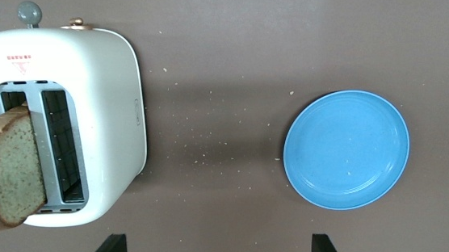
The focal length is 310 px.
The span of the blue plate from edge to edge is 20.1 cm.
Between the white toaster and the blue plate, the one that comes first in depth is the white toaster.
